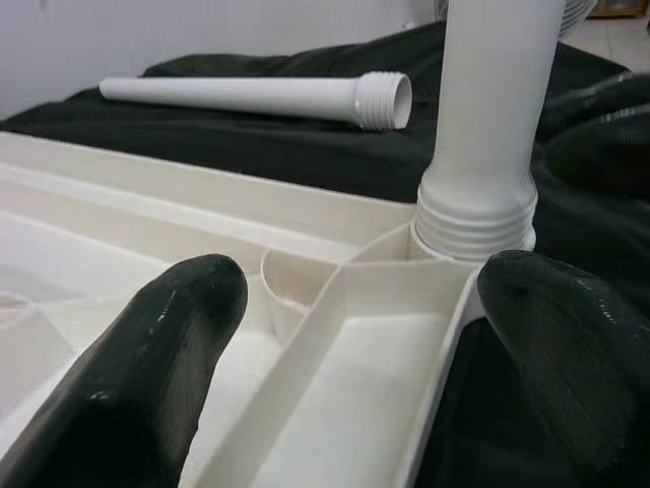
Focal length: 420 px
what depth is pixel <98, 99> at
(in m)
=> Approx. 0.548m
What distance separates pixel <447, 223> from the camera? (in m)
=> Approx. 0.184m
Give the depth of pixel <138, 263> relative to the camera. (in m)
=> Approx. 0.256m
